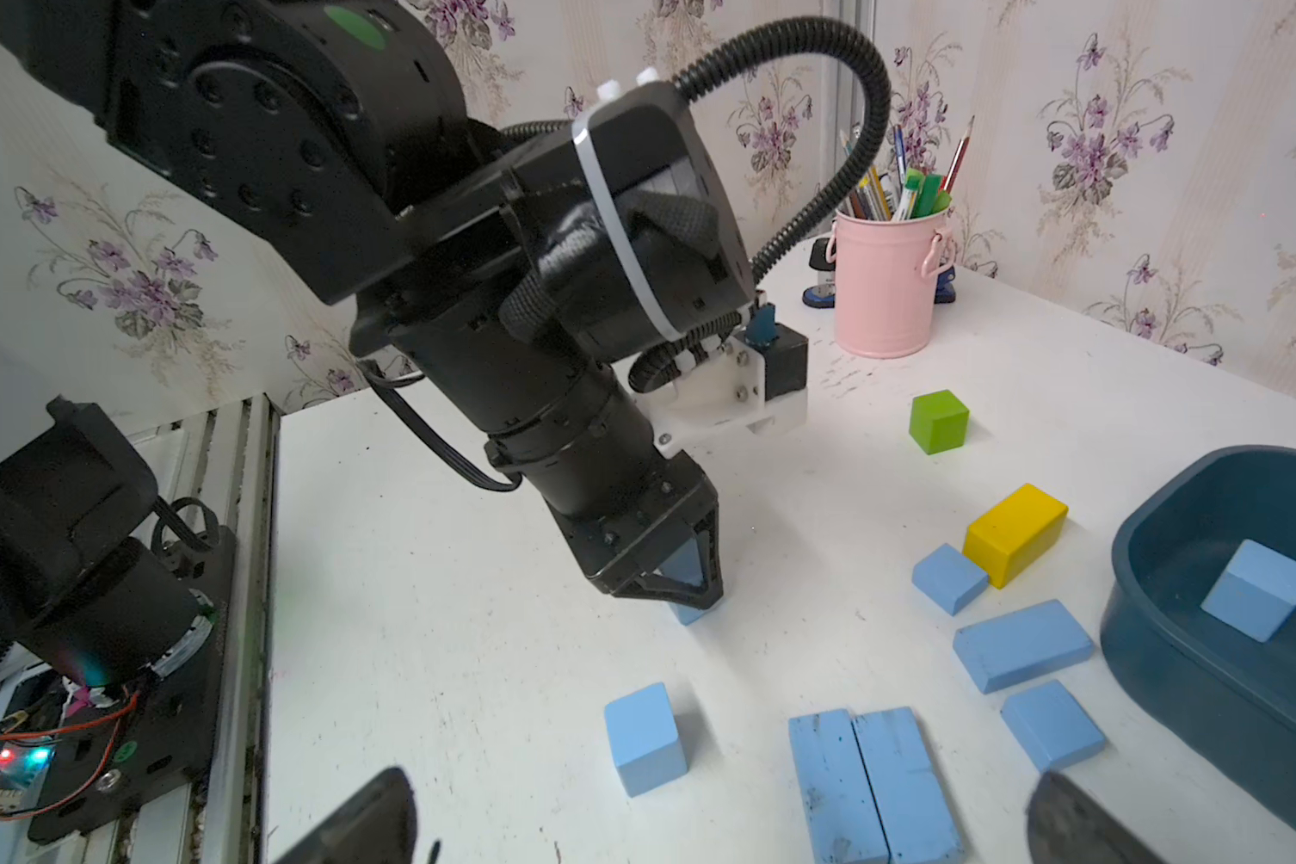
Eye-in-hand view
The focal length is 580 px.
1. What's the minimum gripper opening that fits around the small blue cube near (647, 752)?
Around 3.0 cm, I'd say.
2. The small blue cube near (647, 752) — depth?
The small blue cube near (647, 752) sits about 25.6 cm away.
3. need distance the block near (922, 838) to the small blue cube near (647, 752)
That's roughly 11.9 cm.
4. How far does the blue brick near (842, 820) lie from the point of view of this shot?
24.4 cm or so.
